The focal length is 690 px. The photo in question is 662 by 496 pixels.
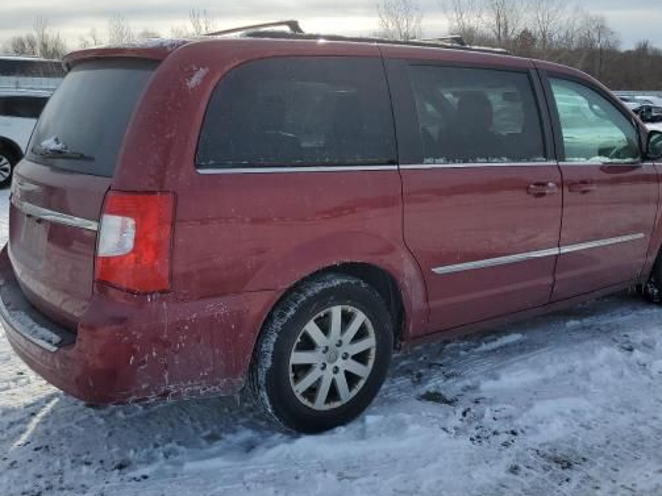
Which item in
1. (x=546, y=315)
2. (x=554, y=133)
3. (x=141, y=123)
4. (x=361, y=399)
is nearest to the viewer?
(x=141, y=123)

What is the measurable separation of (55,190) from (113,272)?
581 mm

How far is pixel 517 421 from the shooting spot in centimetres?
338

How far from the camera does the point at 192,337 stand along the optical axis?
2836 millimetres

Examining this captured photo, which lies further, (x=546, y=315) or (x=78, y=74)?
(x=546, y=315)

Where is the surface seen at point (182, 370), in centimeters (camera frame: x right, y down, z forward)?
(-61, 50, 287)

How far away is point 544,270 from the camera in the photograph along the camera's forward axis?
4096mm

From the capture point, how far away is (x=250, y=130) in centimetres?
296

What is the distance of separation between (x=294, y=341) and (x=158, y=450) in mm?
790

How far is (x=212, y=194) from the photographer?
110 inches

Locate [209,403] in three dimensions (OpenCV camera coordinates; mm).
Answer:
(-622, 799, 3603)

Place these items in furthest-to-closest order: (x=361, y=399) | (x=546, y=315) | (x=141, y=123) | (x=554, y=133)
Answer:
(x=546, y=315), (x=554, y=133), (x=361, y=399), (x=141, y=123)

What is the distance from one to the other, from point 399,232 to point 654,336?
7.41 ft

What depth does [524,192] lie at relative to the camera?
153 inches

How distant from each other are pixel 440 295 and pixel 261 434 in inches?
45.3

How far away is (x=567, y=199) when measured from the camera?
4127 mm

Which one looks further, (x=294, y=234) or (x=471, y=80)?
(x=471, y=80)

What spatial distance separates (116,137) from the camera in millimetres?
2892

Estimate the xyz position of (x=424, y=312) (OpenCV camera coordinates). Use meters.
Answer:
(0.49, 0.34, 3.59)

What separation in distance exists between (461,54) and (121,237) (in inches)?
84.3

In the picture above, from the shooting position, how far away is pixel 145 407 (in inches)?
139

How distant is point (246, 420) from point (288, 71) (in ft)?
5.53
